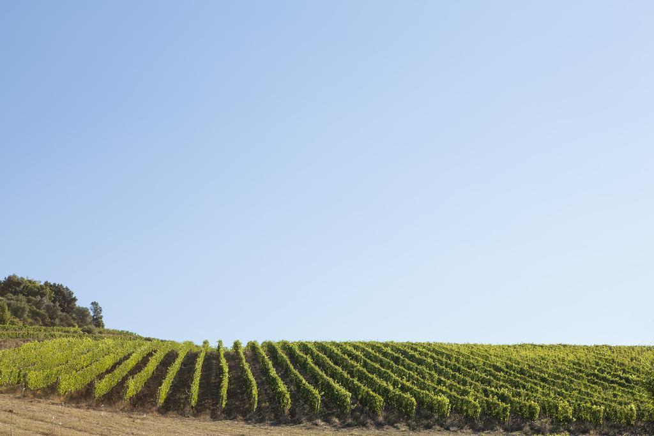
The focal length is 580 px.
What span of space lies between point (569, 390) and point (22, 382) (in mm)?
41157

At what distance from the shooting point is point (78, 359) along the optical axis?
4853 centimetres

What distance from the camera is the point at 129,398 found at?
4234cm

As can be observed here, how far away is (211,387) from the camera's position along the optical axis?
152 ft

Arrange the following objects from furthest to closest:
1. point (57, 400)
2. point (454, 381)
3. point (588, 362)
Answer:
point (588, 362)
point (454, 381)
point (57, 400)

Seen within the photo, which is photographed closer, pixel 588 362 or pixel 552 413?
pixel 552 413

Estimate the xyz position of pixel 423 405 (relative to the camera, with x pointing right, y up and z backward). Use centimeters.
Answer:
(685, -1334, -4147)

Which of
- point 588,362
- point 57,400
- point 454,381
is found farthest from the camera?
point 588,362

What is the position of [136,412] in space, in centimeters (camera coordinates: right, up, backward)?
(-1319, -1352, -4038)

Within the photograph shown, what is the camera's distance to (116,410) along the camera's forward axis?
1577 inches

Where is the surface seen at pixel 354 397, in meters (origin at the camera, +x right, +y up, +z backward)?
(2.02, -13.38, -43.38)

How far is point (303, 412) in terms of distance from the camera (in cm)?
4088

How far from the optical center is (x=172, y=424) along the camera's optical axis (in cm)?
3728

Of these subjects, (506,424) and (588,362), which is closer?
(506,424)

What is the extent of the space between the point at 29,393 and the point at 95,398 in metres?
4.36

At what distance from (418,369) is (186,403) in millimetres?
20155

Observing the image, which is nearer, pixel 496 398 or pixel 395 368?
pixel 496 398

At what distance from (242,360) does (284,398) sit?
14.5m

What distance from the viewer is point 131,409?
1613 inches

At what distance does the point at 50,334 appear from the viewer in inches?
2805

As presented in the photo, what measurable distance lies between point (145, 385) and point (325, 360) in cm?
1614

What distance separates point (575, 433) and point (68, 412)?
3301 centimetres

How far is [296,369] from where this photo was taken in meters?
52.7
